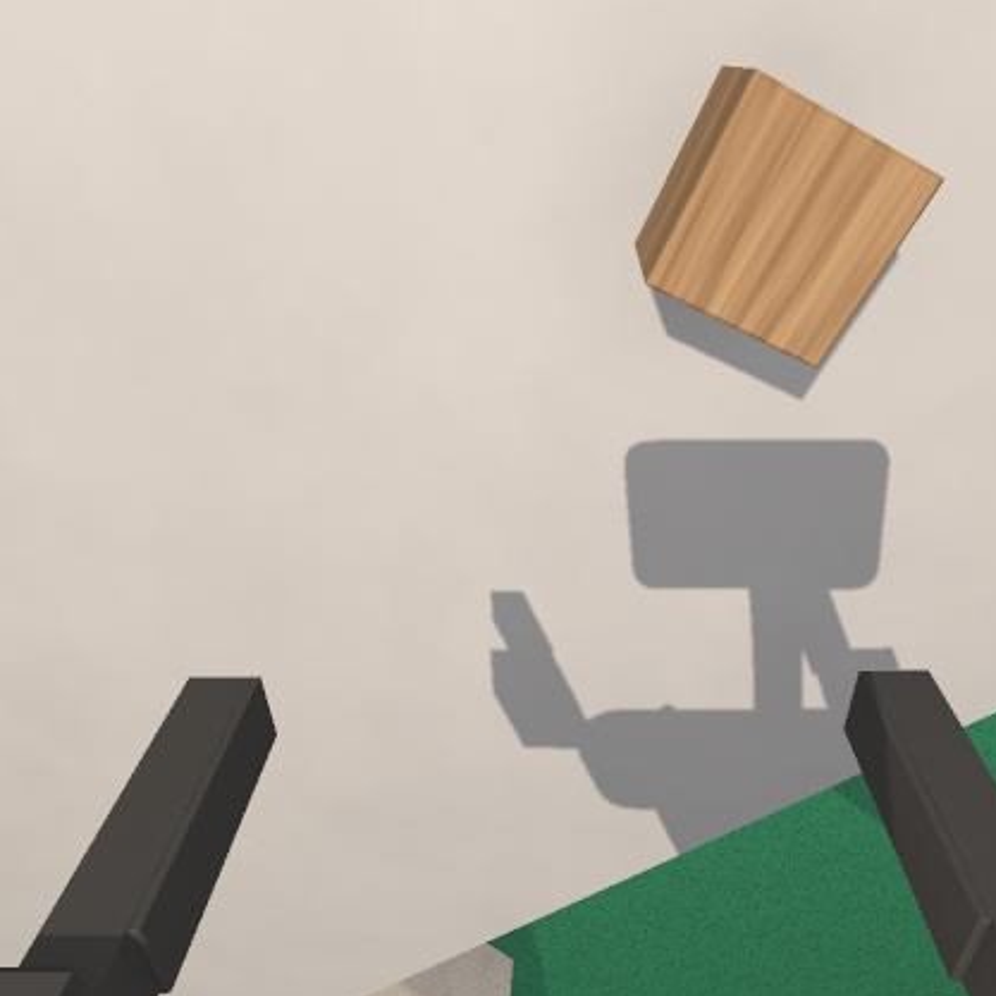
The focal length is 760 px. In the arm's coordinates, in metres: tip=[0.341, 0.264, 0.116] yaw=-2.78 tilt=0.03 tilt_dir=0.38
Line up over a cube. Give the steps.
Cube: at (779, 216)
Spot straight below the gripper: (571, 390)
Offset right in the image ~ 0.039 m
Offset up in the image ~ 0.050 m
Image right, in the arm's axes = (cos(yaw), sin(yaw)) = (cos(-2.78), sin(-2.78)) = (-0.935, -0.354)
Image up, in the arm's axes = (-sin(yaw), cos(yaw)) = (0.354, -0.935)
Move = offset right * image right + offset up * image up = 0.039 * (-0.935, -0.354) + 0.050 * (0.354, -0.935) = (-0.019, -0.061) m
New position = tip + move = (0.341, 0.264) + (-0.019, -0.061) = (0.322, 0.203) m
Length of the move = sqrt((-0.019)**2 + (-0.061)**2) = 0.064 m
Lined up already (within 0.02 m)? 0.064 >= 0.02, so no
